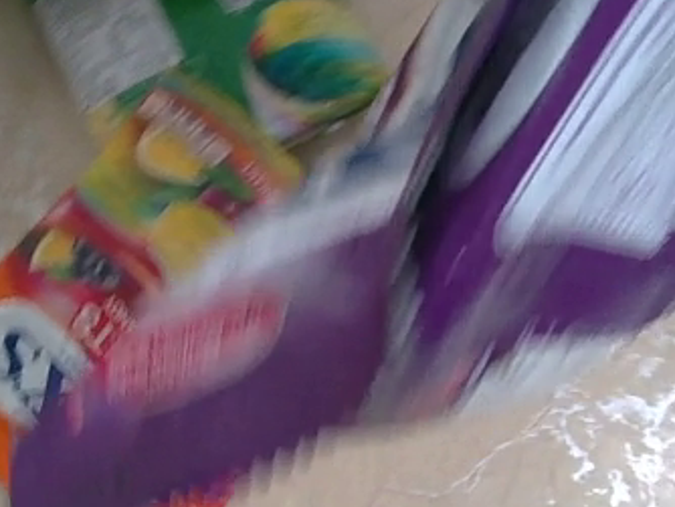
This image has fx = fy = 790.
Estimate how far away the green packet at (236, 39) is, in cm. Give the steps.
Real size ≈ 13.1 cm
Opposite edges: (59, 60), (361, 26)
Size in the image = √((361 − 59)² + (60 − 26)²) = 304 px
Depth = focal length × real size / size in the image = 790 × 13.1 / 304 = 34.0 cm
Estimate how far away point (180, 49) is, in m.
0.33
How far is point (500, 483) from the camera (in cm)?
32.0
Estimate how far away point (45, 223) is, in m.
0.30
